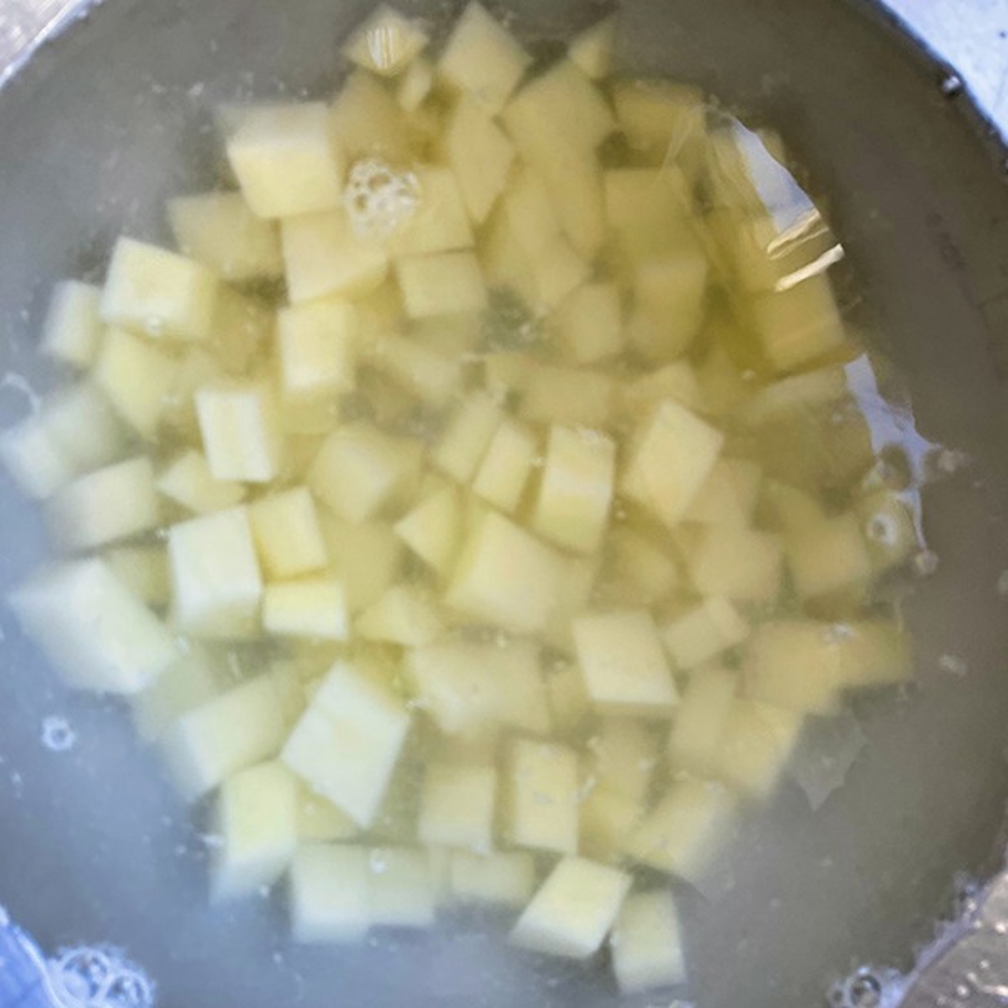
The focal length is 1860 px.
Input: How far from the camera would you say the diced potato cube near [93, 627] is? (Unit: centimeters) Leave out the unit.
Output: 27.5
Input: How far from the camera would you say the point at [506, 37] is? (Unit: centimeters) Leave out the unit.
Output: 28.4
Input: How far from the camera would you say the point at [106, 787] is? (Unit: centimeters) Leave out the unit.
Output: 28.2
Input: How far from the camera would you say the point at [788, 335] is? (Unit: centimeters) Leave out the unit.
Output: 29.2
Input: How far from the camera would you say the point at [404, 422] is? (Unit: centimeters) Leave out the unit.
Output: 28.8
